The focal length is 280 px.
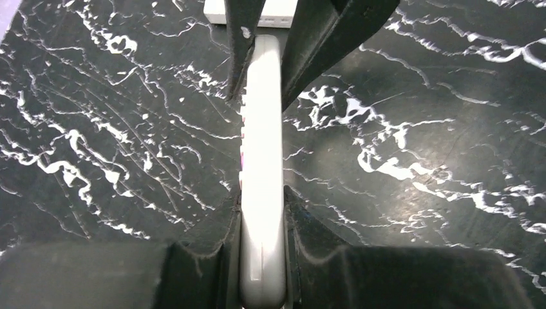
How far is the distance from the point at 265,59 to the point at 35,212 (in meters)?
0.37

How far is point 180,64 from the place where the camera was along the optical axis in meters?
0.32

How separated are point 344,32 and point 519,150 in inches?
8.81

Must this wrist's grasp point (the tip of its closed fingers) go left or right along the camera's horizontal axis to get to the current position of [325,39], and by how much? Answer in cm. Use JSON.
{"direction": "right", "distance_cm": 2.8}

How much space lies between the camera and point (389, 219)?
0.26m

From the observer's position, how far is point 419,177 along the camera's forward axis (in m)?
0.25

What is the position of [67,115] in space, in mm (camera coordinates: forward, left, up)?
(342, 249, 52)

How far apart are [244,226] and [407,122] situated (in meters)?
0.22

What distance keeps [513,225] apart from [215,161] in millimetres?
278

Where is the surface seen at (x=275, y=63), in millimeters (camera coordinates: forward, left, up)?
(139, -4, 47)

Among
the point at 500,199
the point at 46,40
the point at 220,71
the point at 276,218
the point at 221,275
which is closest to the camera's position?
the point at 221,275

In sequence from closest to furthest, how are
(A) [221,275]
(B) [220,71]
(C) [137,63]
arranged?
(A) [221,275] < (B) [220,71] < (C) [137,63]

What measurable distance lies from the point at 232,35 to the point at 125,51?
0.27 metres

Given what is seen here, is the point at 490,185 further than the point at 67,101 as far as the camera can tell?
No

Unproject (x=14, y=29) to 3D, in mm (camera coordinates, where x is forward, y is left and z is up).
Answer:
(373, 344, 173)

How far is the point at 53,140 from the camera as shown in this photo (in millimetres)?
344

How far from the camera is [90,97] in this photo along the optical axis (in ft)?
1.11

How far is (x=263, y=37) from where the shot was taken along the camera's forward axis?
14.5 cm

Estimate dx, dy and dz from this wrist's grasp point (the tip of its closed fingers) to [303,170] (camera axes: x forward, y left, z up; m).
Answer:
(0.127, -0.038, 0.005)

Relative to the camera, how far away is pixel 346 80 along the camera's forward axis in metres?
0.28

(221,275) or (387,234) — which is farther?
(387,234)

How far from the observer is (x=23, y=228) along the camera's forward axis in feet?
1.12

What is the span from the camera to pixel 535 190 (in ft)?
0.77

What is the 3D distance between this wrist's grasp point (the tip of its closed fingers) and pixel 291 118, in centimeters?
14.8

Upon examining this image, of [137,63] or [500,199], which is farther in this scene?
[137,63]

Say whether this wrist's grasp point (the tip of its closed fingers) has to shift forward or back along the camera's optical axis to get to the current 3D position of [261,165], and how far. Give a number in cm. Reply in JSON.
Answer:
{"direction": "back", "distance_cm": 3.9}

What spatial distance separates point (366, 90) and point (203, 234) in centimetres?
23.7
